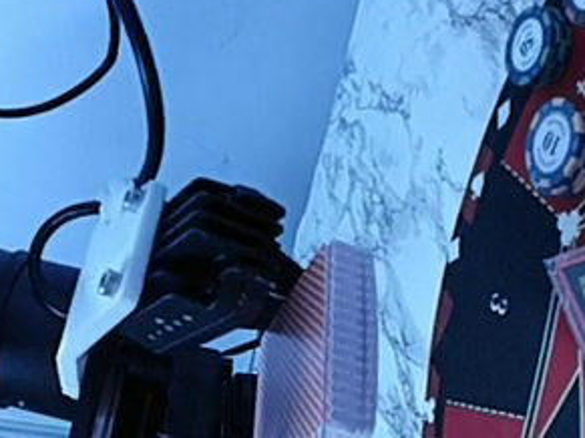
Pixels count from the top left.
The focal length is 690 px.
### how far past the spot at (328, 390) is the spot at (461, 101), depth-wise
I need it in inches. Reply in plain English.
The camera's distance to the spot at (461, 101) is greater than its distance to the spot at (328, 390) by 8.4 inches.

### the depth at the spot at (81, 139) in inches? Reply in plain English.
The estimated depth of the spot at (81, 139) from the camera is 27.2 inches.

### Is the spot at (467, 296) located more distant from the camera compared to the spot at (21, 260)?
yes

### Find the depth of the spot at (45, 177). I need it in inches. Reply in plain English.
The camera sees the spot at (45, 177) at a depth of 27.7 inches.

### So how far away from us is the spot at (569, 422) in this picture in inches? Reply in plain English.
The camera is separated from the spot at (569, 422) by 10.5 inches.

